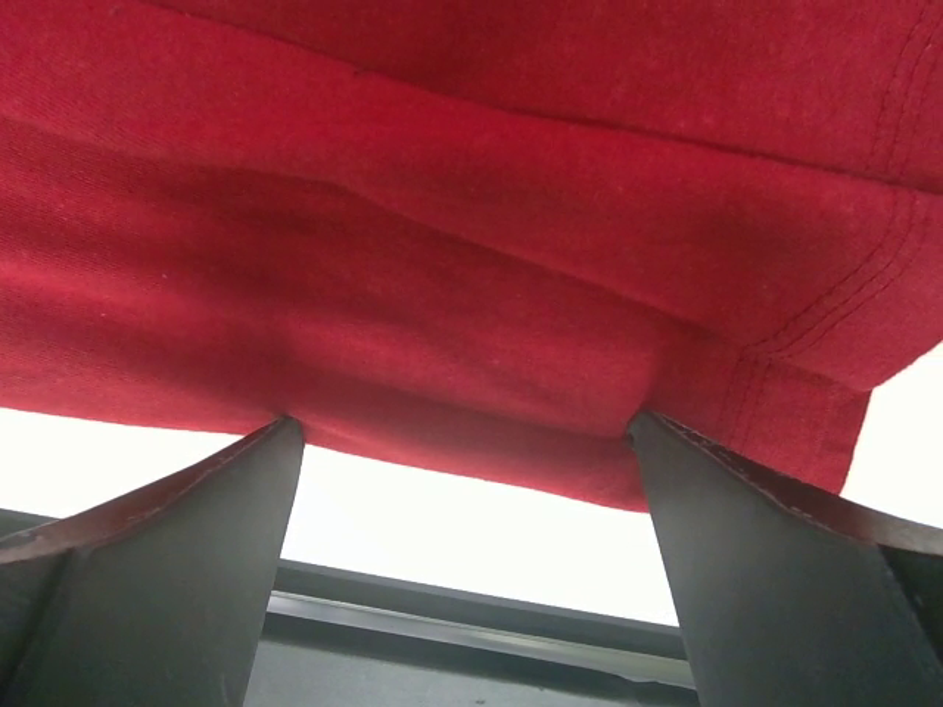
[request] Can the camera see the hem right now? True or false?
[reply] true
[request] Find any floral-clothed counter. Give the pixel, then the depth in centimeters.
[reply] The camera can't see the floral-clothed counter from here.
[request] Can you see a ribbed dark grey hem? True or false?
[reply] false
